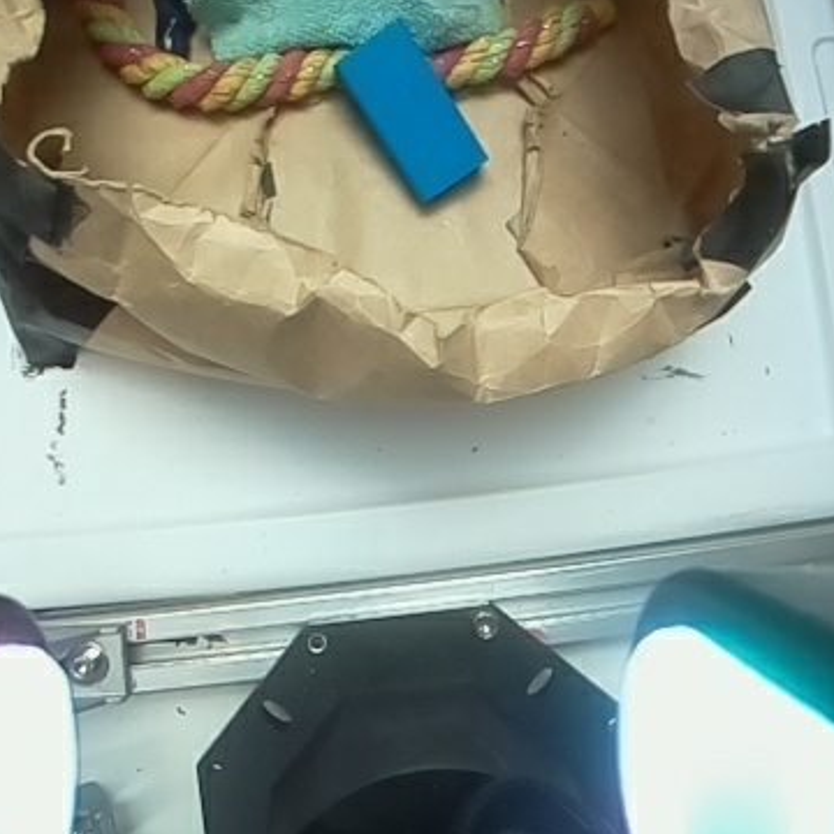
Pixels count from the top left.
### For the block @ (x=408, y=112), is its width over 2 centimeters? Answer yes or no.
yes

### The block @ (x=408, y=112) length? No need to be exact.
about 6 centimeters

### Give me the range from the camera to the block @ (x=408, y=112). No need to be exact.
about 29 centimeters

